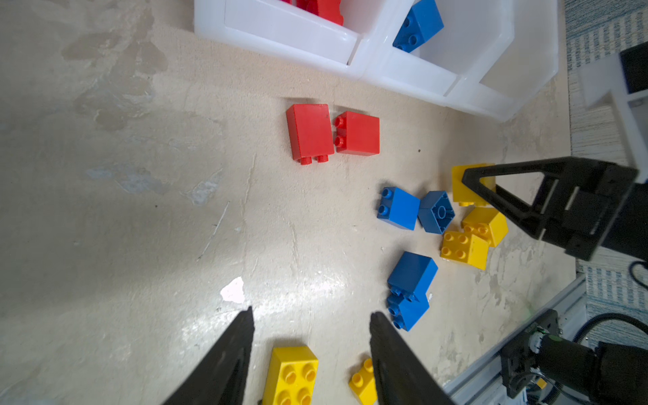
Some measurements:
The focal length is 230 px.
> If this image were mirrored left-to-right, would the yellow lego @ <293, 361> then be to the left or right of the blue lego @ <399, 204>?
right
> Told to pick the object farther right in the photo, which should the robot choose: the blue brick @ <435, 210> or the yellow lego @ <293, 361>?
the blue brick
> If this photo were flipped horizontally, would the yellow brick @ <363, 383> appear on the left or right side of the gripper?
left
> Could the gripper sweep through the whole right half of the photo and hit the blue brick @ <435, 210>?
yes
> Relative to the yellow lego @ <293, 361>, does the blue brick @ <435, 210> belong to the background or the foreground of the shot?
the background
